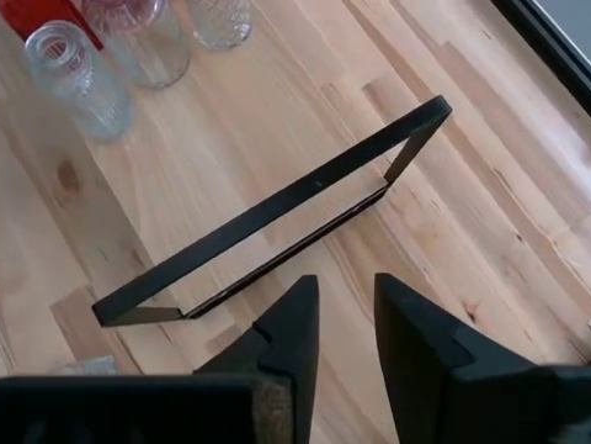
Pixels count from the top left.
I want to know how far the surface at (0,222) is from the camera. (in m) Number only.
0.376

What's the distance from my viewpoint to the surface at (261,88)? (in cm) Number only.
35.8

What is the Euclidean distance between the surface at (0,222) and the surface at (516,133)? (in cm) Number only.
50.5

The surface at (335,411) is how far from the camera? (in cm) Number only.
33.9

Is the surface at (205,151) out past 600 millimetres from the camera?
Nope.

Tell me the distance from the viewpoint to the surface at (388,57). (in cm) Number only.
41.7

